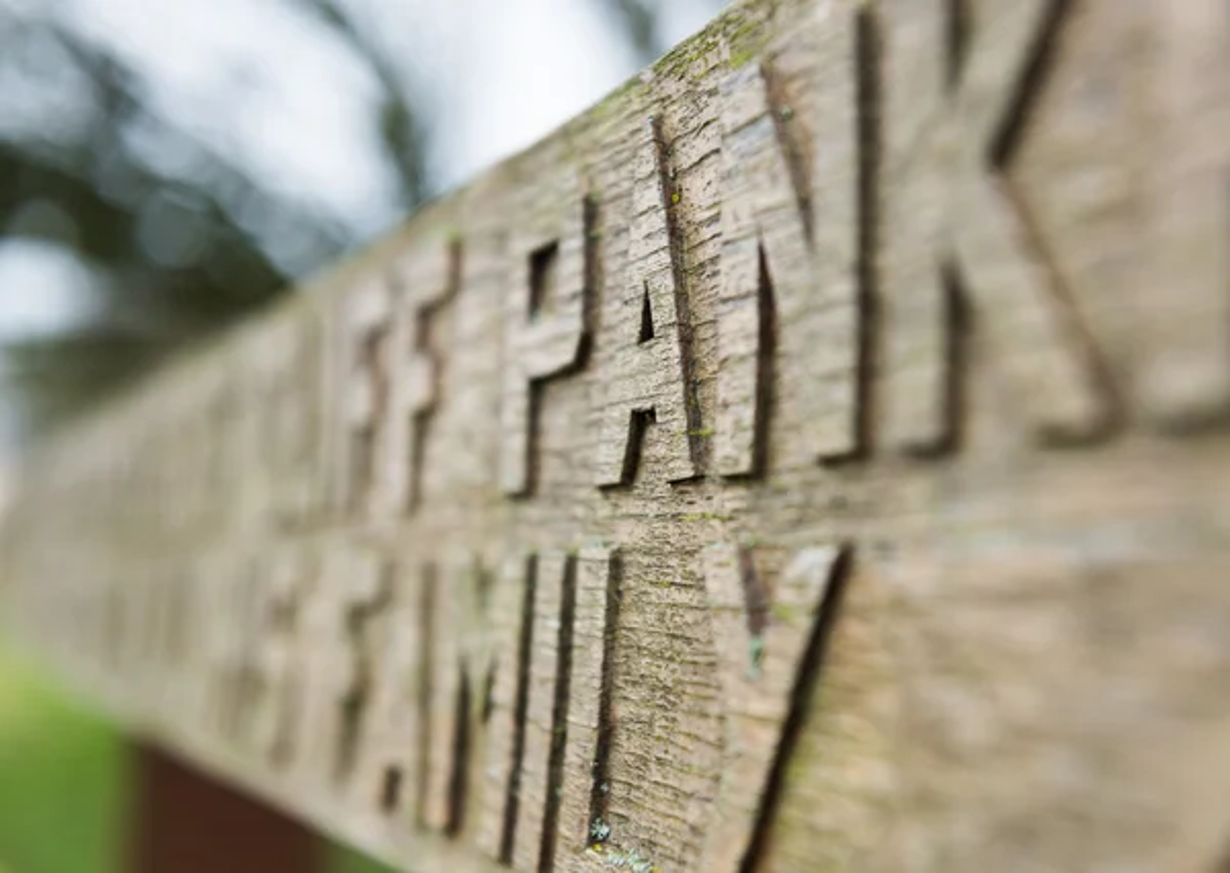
Question: Give an estimate of the overall length of the carved letter @ (650, 337). Measure in inches.
Answer: Approximately 1.6 inches.

